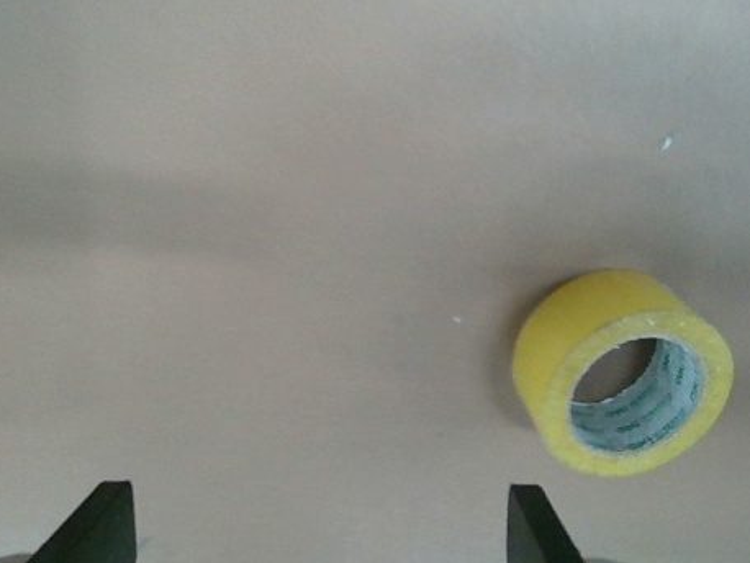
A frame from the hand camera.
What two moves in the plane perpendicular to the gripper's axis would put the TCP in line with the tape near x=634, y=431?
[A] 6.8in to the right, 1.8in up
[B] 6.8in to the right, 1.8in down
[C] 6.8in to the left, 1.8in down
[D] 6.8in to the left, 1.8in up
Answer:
B
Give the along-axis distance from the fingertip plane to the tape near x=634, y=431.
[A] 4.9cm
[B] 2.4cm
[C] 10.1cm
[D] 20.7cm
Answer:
D
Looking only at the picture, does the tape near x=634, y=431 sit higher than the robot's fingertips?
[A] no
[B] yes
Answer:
B
